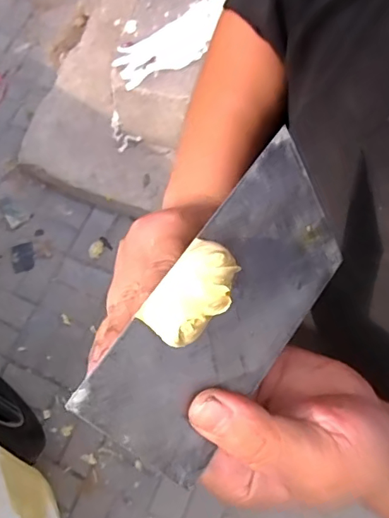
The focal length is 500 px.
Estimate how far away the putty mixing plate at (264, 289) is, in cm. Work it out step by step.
Opposite edges: (294, 142), (78, 418)
Actual size: about 14.7 cm
Apparent size = sqrt((294 - 78)^2 + (418 - 142)^2) = 350 px
Distance from the camera = focal length * actual size / apparent size = 500 * 14.7 / 350 = 21.0 cm
